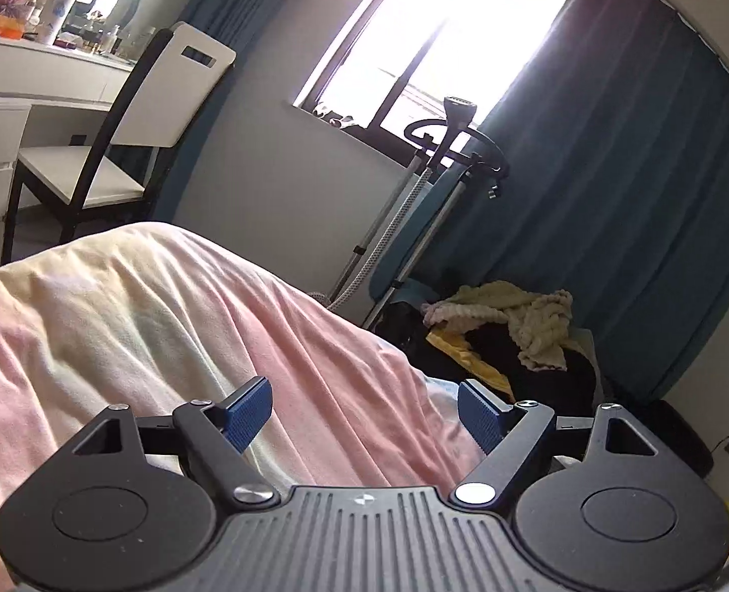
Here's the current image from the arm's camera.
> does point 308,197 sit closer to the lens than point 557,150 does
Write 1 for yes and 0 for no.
0
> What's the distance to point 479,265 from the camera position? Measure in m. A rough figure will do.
1.4
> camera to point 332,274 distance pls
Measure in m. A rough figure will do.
1.6
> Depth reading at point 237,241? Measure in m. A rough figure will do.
1.6
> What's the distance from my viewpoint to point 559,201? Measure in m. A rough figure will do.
1.3
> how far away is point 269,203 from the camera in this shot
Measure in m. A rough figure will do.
1.5
